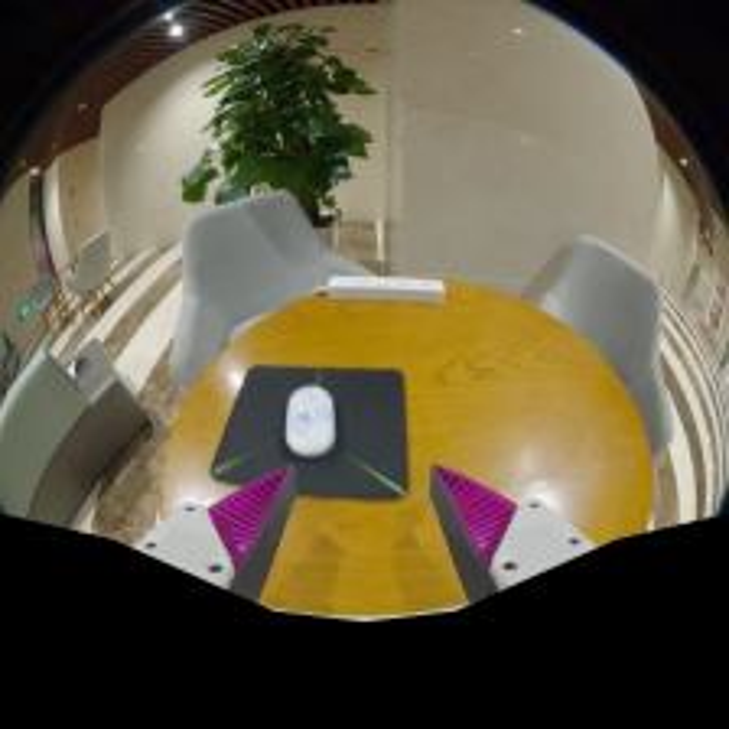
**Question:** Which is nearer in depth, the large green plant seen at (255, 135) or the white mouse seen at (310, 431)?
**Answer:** white mouse

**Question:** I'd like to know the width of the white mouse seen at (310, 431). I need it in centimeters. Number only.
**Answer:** 5.6

